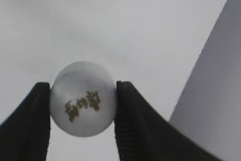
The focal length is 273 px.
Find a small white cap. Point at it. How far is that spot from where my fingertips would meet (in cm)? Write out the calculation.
Where the fingertips would meet: pixel (83, 103), depth ≈ 12.1 cm
Small white cap: pixel (83, 109), depth ≈ 9.7 cm
Ahead = object depth − fingertip depth = 9.7 − 12.1 = -2.4 cm
Right of the fingertips ≈ 0.0 cm
Down from the fingertips ≈ -0.3 cm
Distance = √(ahead² + right² + down²) = √((-2.4)² + 0.0² + (-0.3)²) = 2.4 cm
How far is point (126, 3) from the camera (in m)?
0.385
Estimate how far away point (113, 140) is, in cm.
40.5
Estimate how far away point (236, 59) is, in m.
0.510
